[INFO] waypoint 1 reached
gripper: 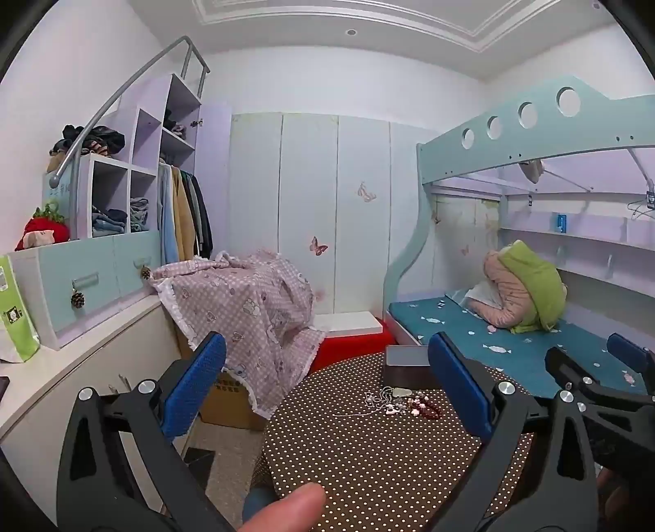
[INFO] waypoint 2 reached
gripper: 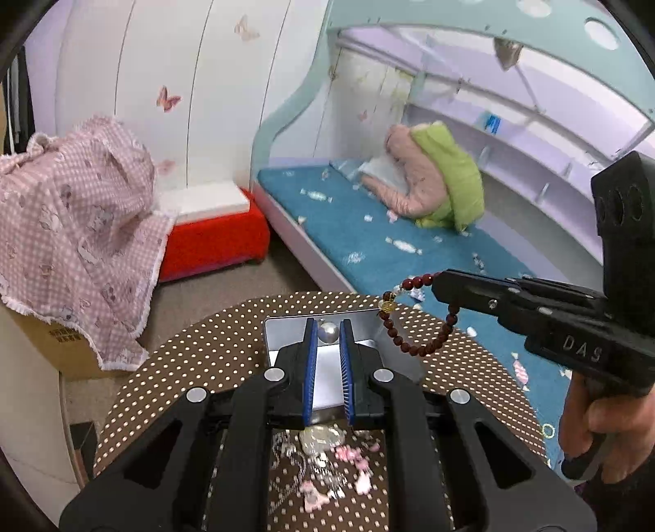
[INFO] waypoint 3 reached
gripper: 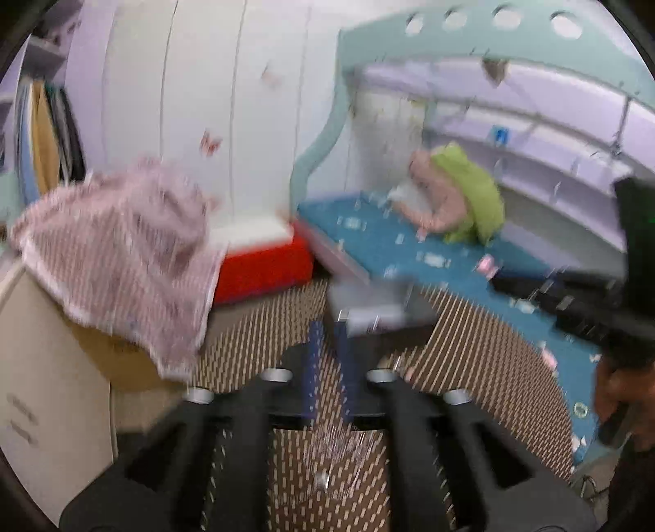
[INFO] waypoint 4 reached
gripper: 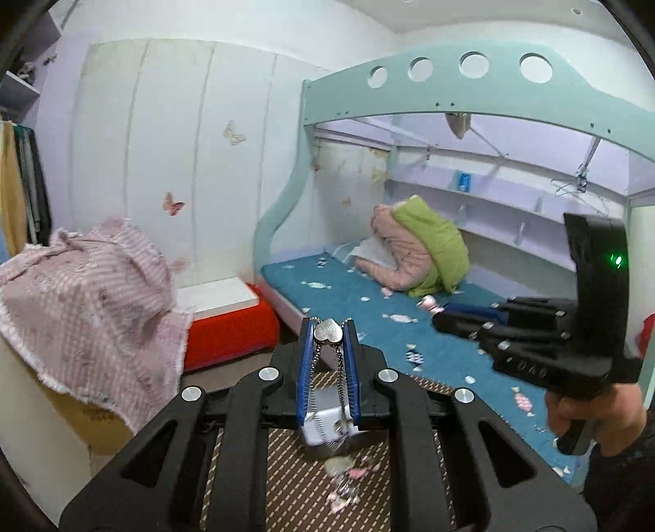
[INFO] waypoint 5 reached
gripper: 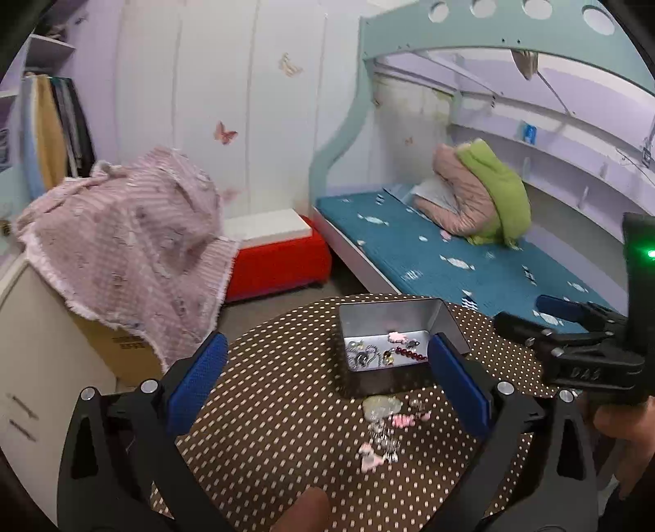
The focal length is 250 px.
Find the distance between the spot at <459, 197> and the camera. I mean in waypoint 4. Maybe 1.56 m.
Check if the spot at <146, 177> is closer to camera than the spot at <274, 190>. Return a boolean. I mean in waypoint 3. true
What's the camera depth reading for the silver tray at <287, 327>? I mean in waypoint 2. I'd estimate 0.24 m.
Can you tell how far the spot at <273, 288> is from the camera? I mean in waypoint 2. The camera is 1.29 m from the spot at <273, 288>.
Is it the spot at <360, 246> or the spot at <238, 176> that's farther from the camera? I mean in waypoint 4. The spot at <360, 246>, by depth.
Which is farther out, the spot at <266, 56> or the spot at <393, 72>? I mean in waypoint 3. Farther: the spot at <393, 72>
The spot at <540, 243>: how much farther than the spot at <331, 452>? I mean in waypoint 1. It's 1.08 m farther away.
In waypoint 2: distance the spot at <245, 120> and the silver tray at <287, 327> Roughly 1.28 m.
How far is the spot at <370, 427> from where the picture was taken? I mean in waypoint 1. Estimated at 0.39 m.
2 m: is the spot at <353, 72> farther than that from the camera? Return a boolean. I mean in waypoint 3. false
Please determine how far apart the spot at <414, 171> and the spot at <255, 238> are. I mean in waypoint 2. About 0.90 m.
